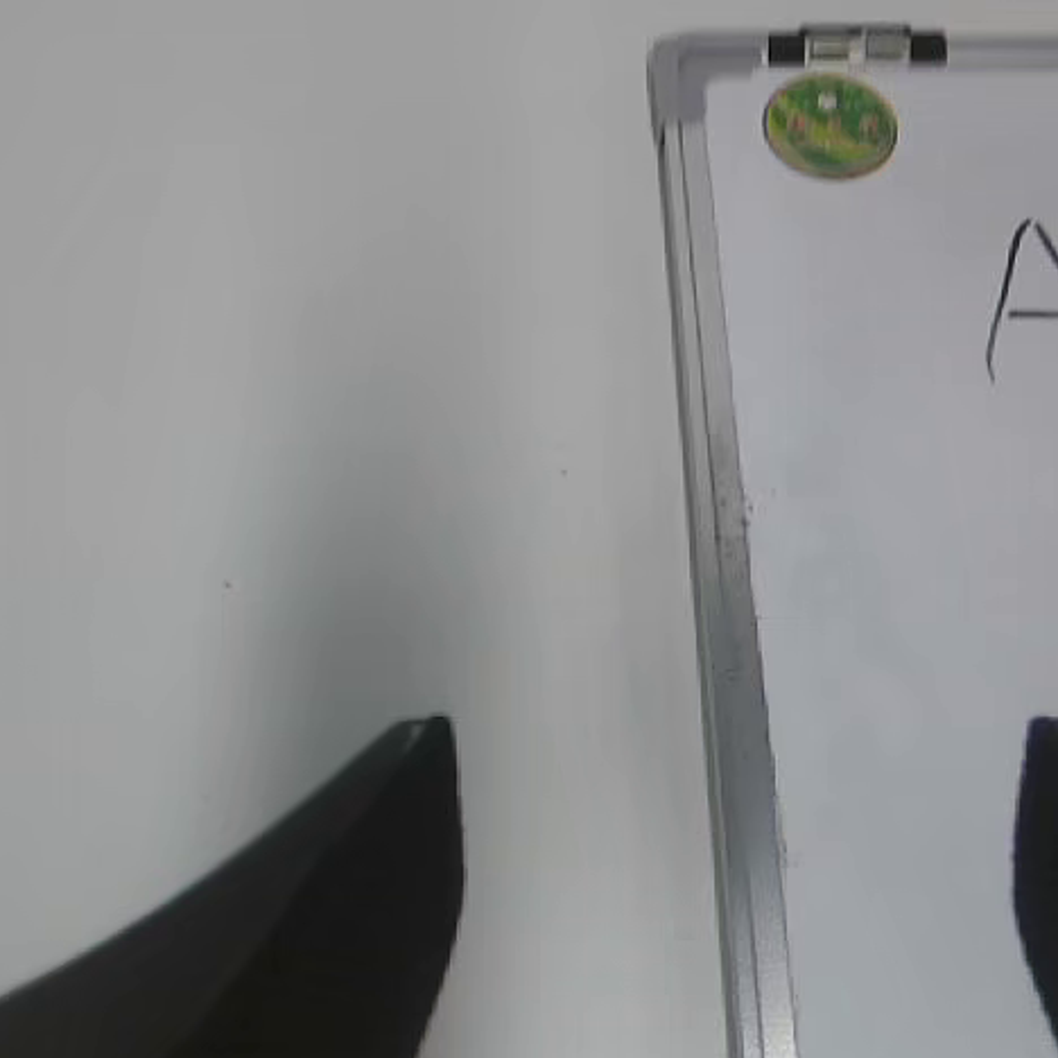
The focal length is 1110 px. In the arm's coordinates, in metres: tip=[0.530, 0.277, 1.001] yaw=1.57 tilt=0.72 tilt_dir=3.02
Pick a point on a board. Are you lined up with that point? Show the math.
Board: at (1054, 412)
Where the gripper would land if lowered vertically: (625, 866)
Offset right in the image ≈ 0.148 m
Offset up in the image ≈ 0.155 m
Image right, in the arm's axes = (cos(yaw), sin(yaw)) = (cos(1.57), sin(1.57)) = (0.001, 1.000)
Image up, in the arm's axes = (-sin(yaw), cos(yaw)) = (-1.000, 0.001)
Move = offset right · image right + offset up · image up = 0.148 · (0.001, 1.000) + 0.155 · (-1.000, 0.001) = (-0.155, 0.148) m
New position = tip + move = (0.530, 0.277) + (-0.155, 0.148) = (0.375, 0.425) m
Length of the move = √((-0.155)² + 0.148²) = 0.214 m
Lined up (within 0.02 m)? 0.214 ≥ 0.02, so no
